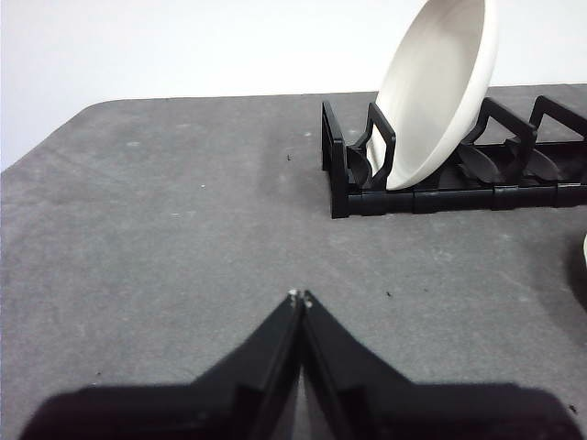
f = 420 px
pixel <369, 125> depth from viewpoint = 18 inches
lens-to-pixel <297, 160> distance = 20 inches
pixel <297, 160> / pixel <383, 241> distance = 7 inches
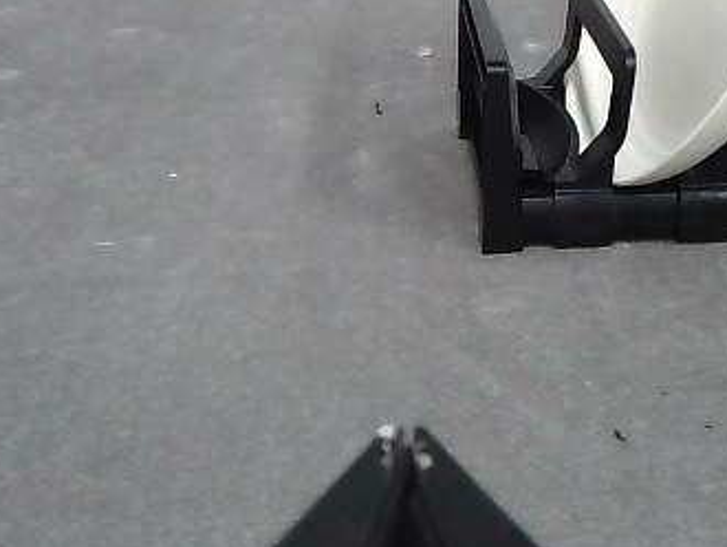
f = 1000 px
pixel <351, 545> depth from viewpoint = 4 inches
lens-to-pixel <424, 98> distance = 20 inches
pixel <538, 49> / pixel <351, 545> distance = 20 inches
